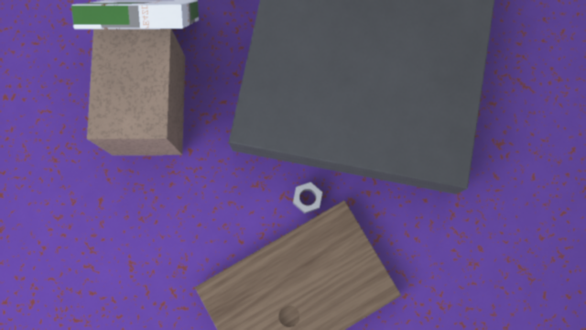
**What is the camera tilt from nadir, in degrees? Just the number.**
10

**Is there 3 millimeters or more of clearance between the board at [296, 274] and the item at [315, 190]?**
yes

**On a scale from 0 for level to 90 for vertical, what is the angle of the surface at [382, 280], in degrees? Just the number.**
0

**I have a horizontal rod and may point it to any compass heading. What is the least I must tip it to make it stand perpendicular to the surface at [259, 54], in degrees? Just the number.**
90

